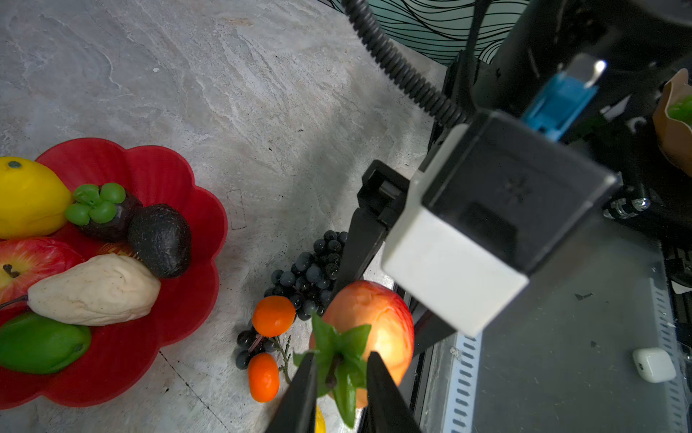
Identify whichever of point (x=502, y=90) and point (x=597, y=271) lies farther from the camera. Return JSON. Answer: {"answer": "point (x=597, y=271)"}
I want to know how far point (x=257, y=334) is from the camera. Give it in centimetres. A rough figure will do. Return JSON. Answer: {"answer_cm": 28}
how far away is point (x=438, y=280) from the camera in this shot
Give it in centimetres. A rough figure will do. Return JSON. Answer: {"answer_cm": 6}
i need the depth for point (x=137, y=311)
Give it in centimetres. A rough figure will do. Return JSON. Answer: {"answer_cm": 24}
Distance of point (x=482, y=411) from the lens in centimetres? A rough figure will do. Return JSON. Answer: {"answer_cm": 32}
